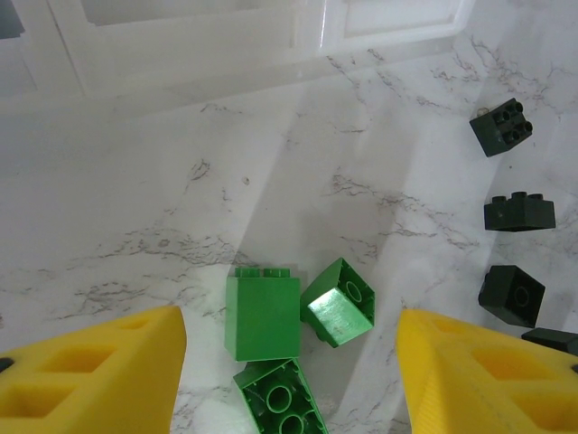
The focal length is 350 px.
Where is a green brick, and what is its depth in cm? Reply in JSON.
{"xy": [338, 303], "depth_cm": 18.5}
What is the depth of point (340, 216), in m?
0.22
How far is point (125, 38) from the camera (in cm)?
14.9
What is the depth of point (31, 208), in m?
0.17
